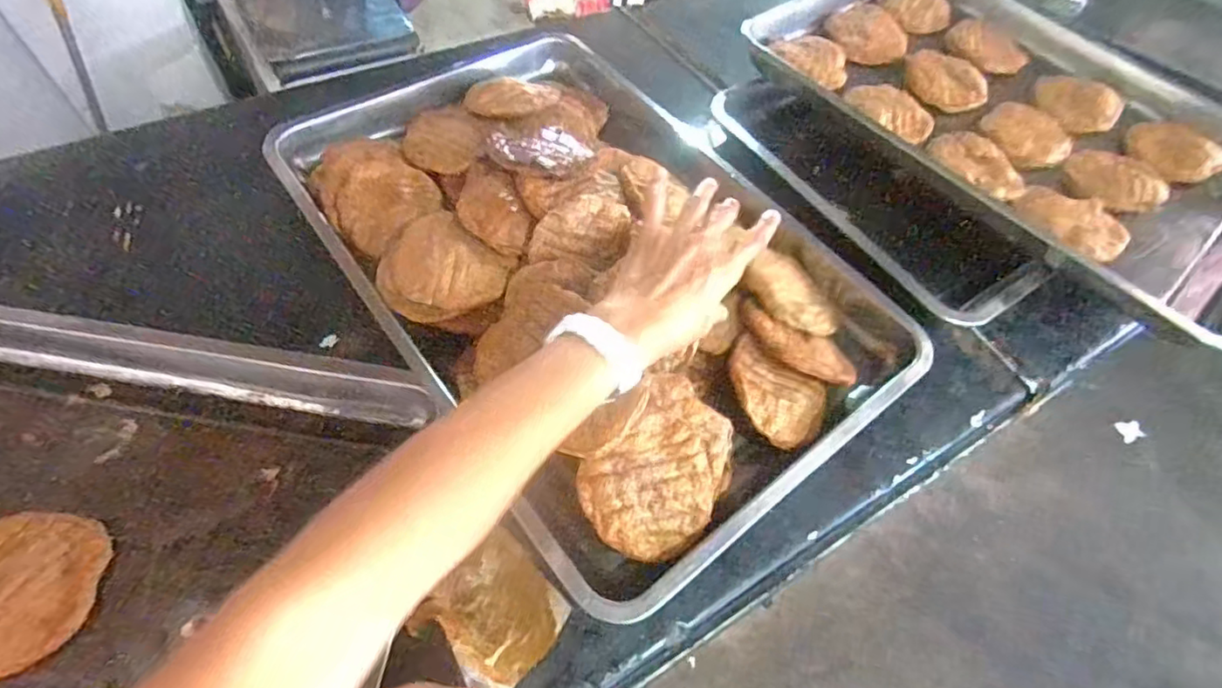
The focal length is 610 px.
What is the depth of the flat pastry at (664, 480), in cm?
46.3
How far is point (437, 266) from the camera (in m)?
0.53
